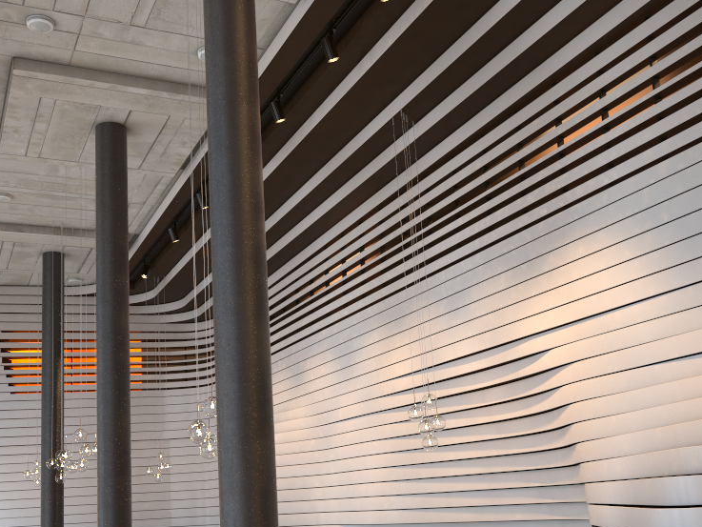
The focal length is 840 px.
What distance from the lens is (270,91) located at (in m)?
9.60

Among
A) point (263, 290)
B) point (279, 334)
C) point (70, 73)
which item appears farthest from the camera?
point (279, 334)

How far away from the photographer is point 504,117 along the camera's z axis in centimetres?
901

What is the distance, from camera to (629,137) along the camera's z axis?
7.46 m

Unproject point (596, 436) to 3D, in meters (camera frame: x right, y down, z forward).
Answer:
(2.11, 1.49, 7.19)

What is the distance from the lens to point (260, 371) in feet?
17.7

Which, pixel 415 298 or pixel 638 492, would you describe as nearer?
pixel 638 492

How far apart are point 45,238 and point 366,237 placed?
19.2 ft

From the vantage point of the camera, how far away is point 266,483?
17.1ft

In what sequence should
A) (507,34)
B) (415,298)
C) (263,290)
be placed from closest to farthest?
(263,290)
(507,34)
(415,298)

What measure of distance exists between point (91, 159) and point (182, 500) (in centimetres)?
846

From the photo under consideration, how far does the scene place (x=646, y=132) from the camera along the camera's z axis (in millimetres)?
7110

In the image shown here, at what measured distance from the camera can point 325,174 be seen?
441 inches

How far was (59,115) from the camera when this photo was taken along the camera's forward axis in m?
9.90

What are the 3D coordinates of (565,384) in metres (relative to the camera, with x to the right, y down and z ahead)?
(1.99, 1.13, 7.81)

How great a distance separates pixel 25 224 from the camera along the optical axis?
13705 millimetres

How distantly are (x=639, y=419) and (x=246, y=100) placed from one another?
12.7ft

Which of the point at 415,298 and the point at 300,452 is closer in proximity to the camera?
the point at 415,298

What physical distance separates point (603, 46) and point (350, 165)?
3894 mm

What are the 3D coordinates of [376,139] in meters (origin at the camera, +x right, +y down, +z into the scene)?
(0.30, -1.46, 10.18)

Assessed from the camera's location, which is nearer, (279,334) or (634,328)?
(634,328)

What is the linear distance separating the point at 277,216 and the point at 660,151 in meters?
6.79

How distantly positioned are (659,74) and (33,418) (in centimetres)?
1395
